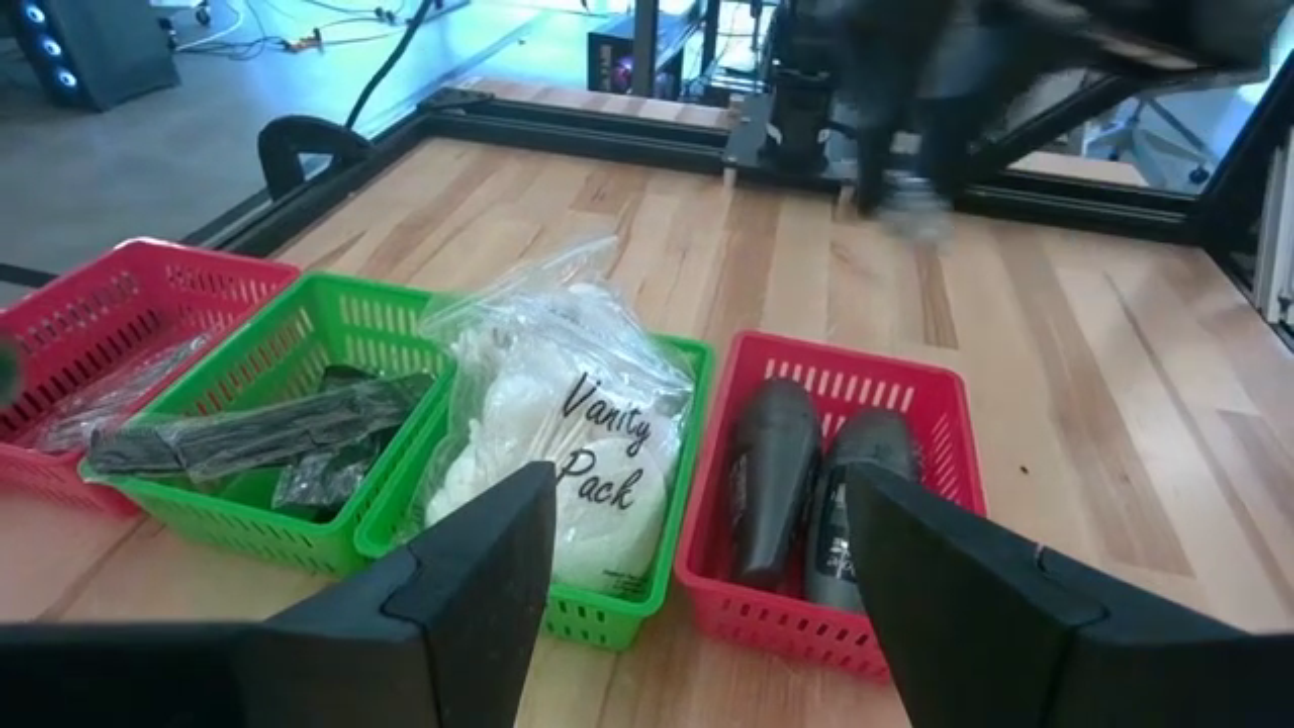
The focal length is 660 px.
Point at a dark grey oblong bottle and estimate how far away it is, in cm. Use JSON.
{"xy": [779, 427], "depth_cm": 30.4}
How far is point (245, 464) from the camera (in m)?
0.270
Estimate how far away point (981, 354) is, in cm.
42.9
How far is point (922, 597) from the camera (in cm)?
8.1
